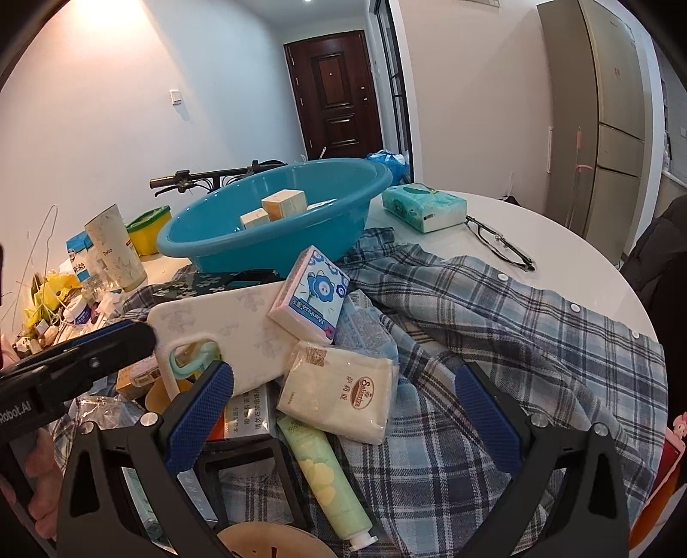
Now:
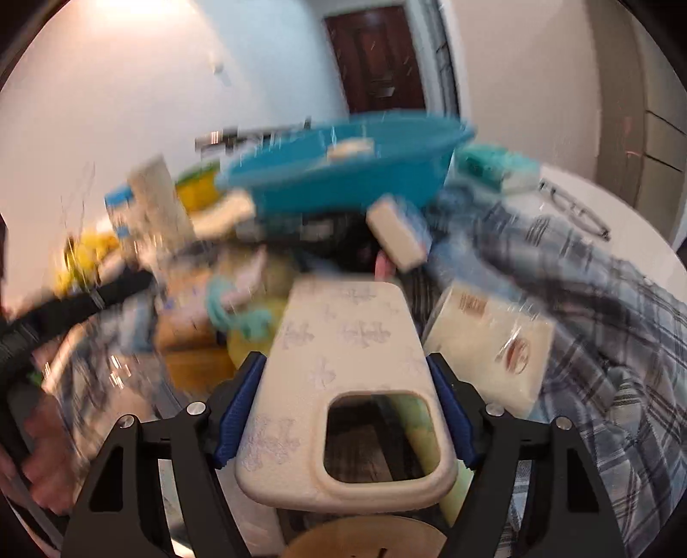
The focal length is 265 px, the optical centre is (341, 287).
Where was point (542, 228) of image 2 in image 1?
[454, 269]
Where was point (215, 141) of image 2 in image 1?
[168, 184]
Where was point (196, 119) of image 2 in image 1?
[153, 155]
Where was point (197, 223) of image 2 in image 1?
[149, 268]
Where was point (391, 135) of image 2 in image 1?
[322, 180]
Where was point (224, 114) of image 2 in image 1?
[181, 150]
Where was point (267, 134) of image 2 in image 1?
[217, 176]
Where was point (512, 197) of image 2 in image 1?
[436, 234]
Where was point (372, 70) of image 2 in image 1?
[329, 98]
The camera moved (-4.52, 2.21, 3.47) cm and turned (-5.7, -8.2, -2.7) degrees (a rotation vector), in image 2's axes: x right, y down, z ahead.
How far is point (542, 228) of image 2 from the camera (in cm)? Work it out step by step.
In image 1: (454, 269)
Lens distortion: too large to triangulate
Depth ≈ 20.9 cm
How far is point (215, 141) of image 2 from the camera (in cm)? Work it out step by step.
In image 1: (168, 184)
Lens distortion: too large to triangulate
Depth ≈ 66.2 cm
